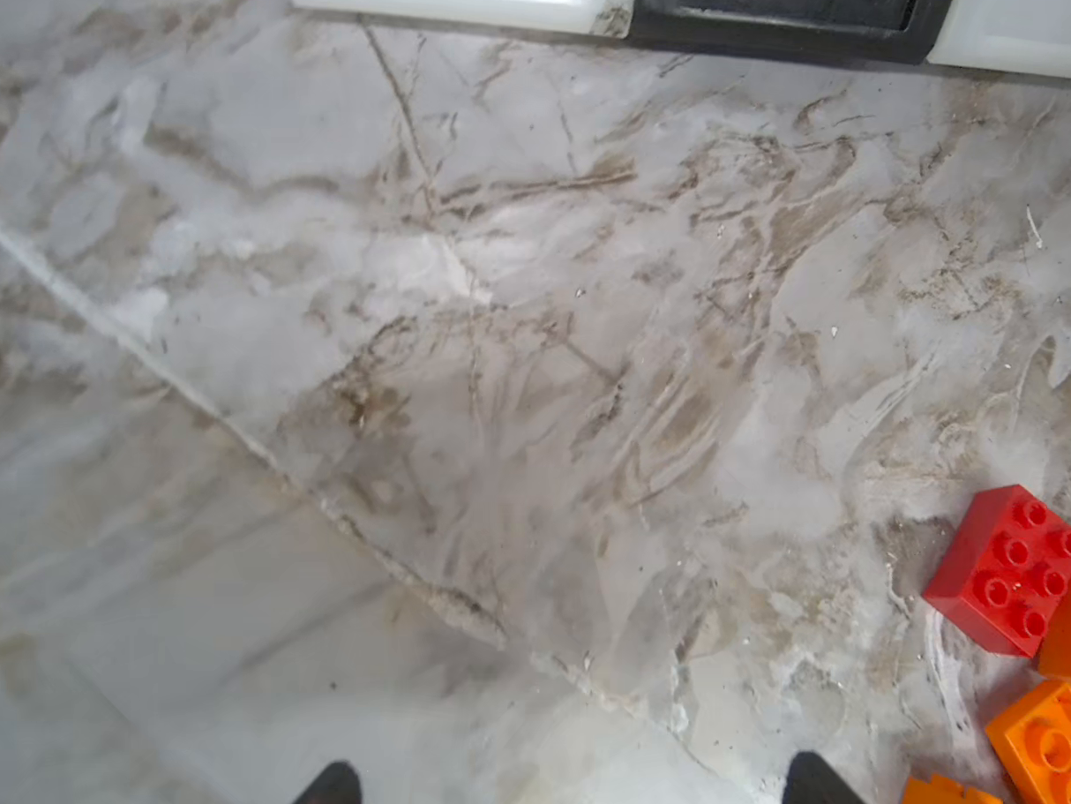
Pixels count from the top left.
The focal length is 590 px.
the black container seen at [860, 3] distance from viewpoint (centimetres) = 22.2
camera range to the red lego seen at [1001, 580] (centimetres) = 20.3
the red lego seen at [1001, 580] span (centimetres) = 5.2
